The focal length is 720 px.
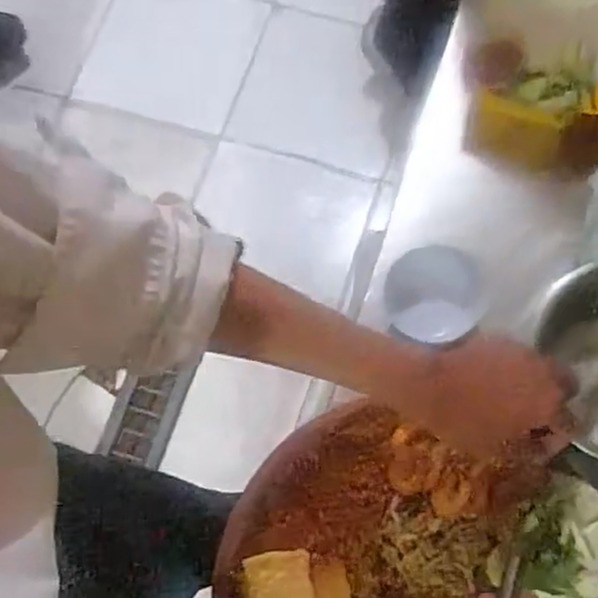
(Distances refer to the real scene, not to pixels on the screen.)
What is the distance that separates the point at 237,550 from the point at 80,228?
0.355m

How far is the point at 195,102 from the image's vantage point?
225.1 centimetres

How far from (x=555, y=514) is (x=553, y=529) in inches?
0.59

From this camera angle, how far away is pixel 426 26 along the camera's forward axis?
1.882 metres

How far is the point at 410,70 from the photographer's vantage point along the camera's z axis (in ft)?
6.200

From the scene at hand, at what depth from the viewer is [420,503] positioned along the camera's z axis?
59.4 centimetres

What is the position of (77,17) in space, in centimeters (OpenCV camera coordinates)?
(-60.7, -76.6, 219.4)

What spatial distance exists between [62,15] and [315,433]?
193.1 cm

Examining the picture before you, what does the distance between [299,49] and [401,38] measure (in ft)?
0.873

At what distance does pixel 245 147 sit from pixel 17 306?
1.491 m

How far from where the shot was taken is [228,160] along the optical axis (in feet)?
5.825

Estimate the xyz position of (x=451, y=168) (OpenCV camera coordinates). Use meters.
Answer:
(0.157, -0.131, 0.755)

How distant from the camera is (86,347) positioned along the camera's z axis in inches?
15.85

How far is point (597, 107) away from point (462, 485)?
0.375 metres

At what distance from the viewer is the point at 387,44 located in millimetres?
1926

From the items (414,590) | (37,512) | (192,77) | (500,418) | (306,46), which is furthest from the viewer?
(192,77)

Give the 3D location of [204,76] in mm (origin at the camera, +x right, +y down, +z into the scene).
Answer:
(-264, -620, 2199)

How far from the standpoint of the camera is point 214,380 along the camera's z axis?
1.585m

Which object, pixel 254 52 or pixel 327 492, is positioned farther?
pixel 254 52

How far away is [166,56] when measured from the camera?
2.191m

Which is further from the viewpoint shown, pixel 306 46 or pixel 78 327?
pixel 306 46

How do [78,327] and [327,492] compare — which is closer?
[78,327]

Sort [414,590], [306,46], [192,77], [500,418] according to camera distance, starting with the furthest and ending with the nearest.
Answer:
[192,77], [306,46], [414,590], [500,418]
